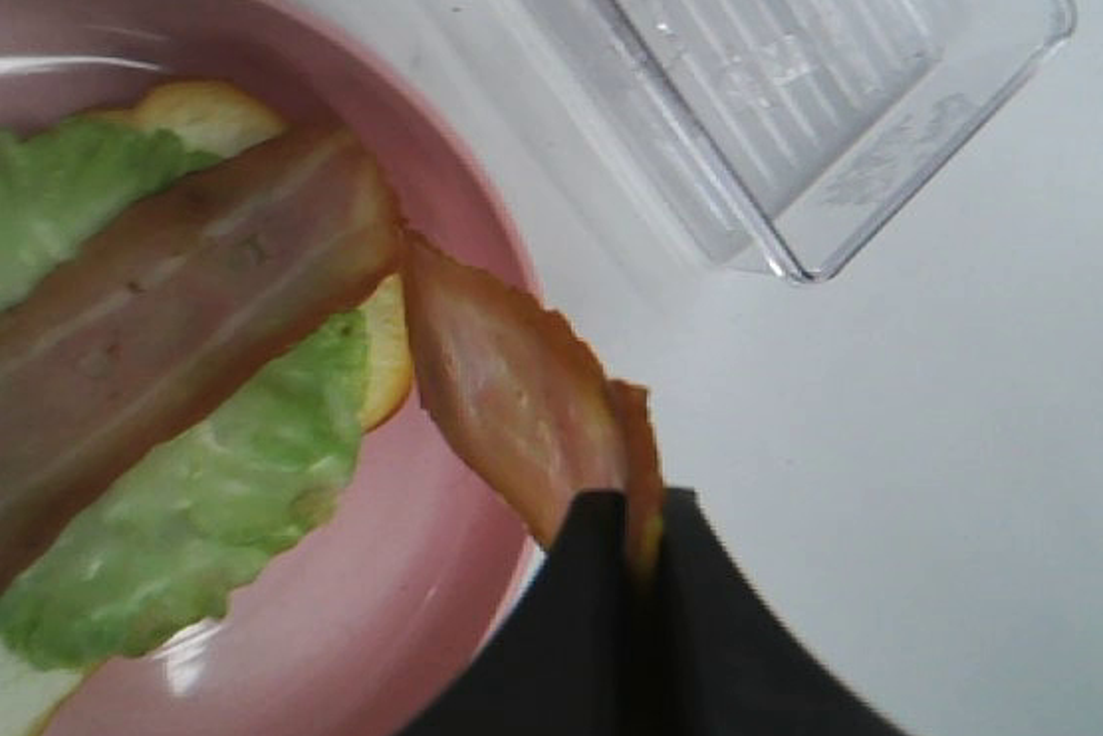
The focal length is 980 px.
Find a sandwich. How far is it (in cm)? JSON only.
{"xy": [223, 304], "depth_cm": 21.9}
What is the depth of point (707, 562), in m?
0.10
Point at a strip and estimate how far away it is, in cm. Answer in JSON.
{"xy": [231, 264], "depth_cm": 22.1}
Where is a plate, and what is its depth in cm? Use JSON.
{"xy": [266, 701], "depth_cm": 24.8}
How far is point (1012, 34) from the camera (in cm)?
31.9
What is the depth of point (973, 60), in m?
0.33
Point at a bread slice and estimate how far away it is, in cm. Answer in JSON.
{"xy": [219, 118], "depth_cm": 22.8}
